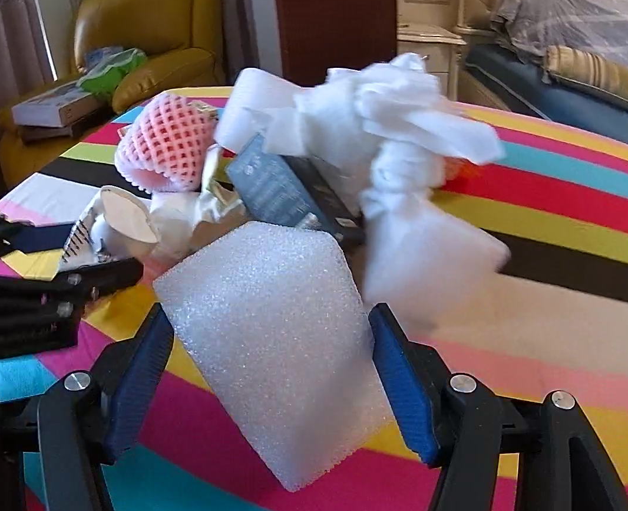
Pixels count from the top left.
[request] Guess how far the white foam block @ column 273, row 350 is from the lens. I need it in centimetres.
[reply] 11.0 cm
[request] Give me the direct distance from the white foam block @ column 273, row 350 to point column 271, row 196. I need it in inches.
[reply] 4.6 in
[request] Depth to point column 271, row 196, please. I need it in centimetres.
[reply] 20.8 cm
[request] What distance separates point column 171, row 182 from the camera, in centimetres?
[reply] 27.4 cm
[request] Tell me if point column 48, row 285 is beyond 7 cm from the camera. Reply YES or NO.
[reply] YES
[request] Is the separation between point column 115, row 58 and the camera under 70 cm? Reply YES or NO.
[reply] NO
